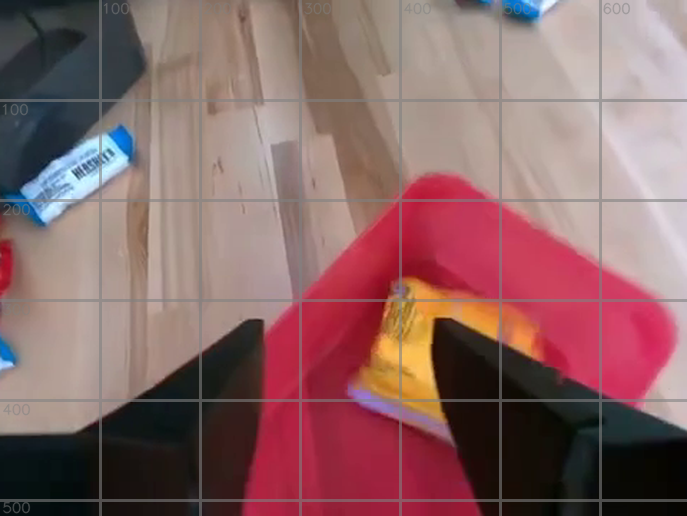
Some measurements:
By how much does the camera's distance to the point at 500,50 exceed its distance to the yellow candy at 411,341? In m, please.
0.150 m
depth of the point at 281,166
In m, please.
0.318 m
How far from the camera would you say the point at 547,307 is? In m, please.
0.239 m
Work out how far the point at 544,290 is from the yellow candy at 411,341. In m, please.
0.073 m
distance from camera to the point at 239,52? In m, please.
0.376 m
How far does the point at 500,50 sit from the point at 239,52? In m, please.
0.207 m
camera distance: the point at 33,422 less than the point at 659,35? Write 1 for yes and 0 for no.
1
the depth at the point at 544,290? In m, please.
0.232 m
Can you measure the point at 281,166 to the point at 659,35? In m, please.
0.304 m
